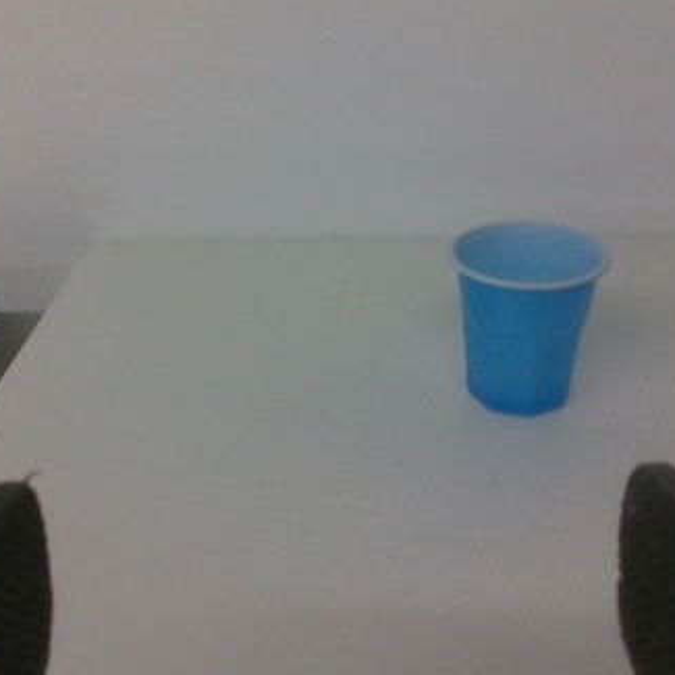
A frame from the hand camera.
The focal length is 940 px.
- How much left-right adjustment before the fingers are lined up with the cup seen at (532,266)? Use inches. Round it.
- Maybe 4 inches to the right.
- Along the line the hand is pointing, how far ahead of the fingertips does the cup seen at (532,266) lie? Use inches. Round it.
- Still 13 inches.
